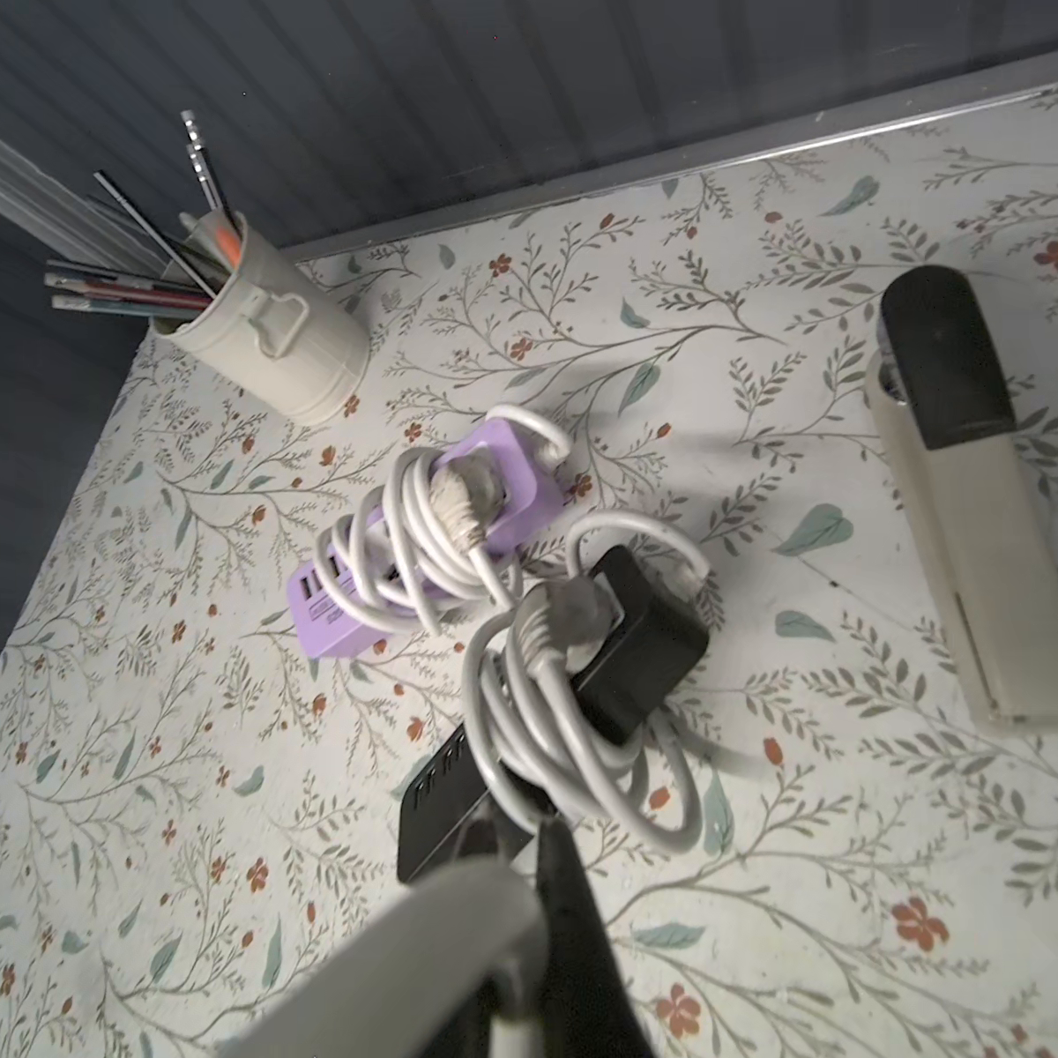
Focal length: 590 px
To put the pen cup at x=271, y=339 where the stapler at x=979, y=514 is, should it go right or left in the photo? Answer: Right.
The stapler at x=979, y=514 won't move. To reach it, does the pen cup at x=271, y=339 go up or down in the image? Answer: Down.
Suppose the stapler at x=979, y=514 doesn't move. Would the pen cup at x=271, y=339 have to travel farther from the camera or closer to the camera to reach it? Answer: Closer.
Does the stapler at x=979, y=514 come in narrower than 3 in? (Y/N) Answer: Y.
